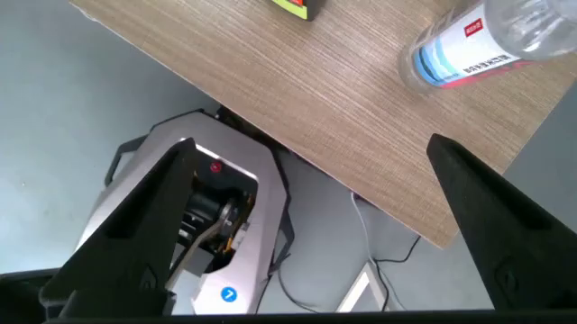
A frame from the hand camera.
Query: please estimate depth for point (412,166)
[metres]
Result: 0.318 m.
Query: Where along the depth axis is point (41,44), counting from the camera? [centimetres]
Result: 105.8 cm.
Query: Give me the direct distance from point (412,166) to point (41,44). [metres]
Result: 1.334 m.
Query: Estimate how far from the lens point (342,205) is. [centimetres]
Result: 111.8 cm.
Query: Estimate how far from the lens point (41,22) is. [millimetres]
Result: 1050 mm.
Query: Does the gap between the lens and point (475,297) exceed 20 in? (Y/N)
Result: Y.
